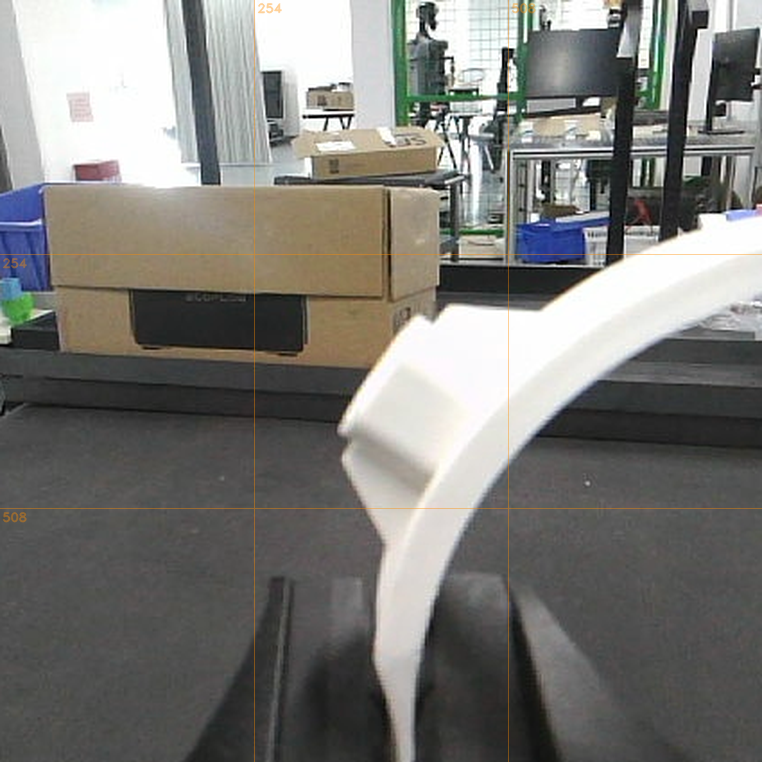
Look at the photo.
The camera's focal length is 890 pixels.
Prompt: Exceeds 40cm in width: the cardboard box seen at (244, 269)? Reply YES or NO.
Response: NO

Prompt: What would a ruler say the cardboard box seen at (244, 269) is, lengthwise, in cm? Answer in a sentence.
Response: The span of the cardboard box seen at (244, 269) along its longest direction is 49.4cm.

